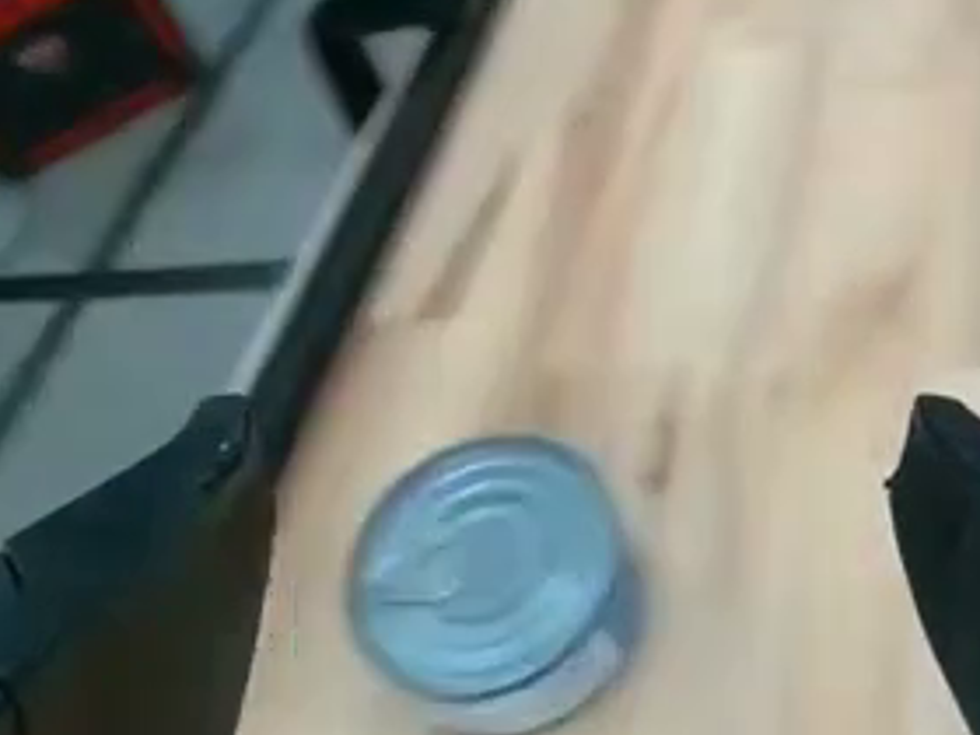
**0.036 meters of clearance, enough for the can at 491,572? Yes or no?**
No.

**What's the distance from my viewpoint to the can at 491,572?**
Approx. 0.339 meters.

